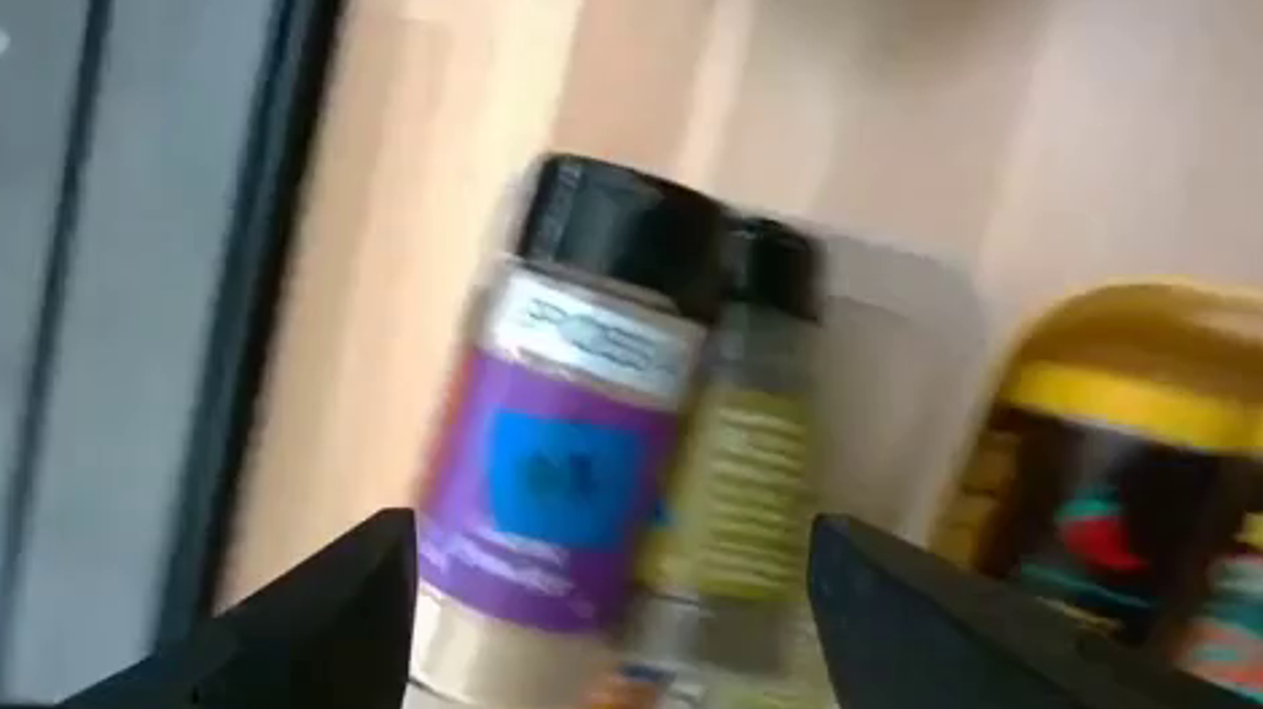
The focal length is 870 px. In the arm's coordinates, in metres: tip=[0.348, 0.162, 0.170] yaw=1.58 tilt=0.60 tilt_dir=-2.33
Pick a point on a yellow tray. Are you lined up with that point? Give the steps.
Yellow tray: at (1178, 366)
Where the gripper would land if it went straight down: (746, 509)
Error right in the image ≈ 0.086 m
Error up in the image ≈ 0.031 m
Image right, in the arm's axes = (cos(yaw), sin(yaw)) = (cos(1.58), sin(1.58)) = (-0.009, 1.000)
Image up, in the arm's axes = (-sin(yaw), cos(yaw)) = (-1.000, -0.009)
Move = error right × image right + error up × image up = 0.086 × (-0.009, 1.000) + 0.031 × (-1.000, -0.009) = (-0.032, 0.086) m
Target = tip + move = (0.348, 0.162) + (-0.032, 0.086) = (0.316, 0.248) m
Length of the move = √((-0.032)² + 0.086²) = 0.092 m
Lined up (within 0.02 m)? 0.092 ≥ 0.02, so no
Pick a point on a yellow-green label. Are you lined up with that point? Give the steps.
Yellow-green label: at (734, 527)
Where the gripper would land if it went straight down: (746, 509)
Error right in the image ≈ -0.003 m
Error up in the image ≈ -0.004 m
Image right, in the arm's axes = (cos(yaw), sin(yaw)) = (cos(1.58), sin(1.58)) = (-0.009, 1.000)
Image up, in the arm's axes = (-sin(yaw), cos(yaw)) = (-1.000, -0.009)
Move = error right × image right + error up × image up = -0.003 × (-0.009, 1.000) + (-0.004) × (-1.000, -0.009) = (0.004, -0.003) m
Target = tip + move = (0.348, 0.162) + (0.004, -0.003) = (0.352, 0.159) m
Length of the move = √(0.004² + (-0.003)²) = 0.005 m
Lined up (within 0.02 m)? 0.005 < 0.02, so yes
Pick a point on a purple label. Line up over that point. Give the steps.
Purple label: at (546, 476)
Where the gripper would land if it went straight down: (746, 509)
Error right in the image ≈ -0.032 m
Error up in the image ≈ 0.008 m
Image right, in the arm's axes = (cos(yaw), sin(yaw)) = (cos(1.58), sin(1.58)) = (-0.009, 1.000)
Image up, in the arm's axes = (-sin(yaw), cos(yaw)) = (-1.000, -0.009)
Move = error right × image right + error up × image up = -0.032 × (-0.009, 1.000) + 0.008 × (-1.000, -0.009) = (-0.008, -0.032) m
Target = tip + move = (0.348, 0.162) + (-0.008, -0.032) = (0.340, 0.130) m
Length of the move = √((-0.008)² + (-0.032)²) = 0.033 m
Lined up before the move (within 0.02 m)? 0.033 ≥ 0.02, so no
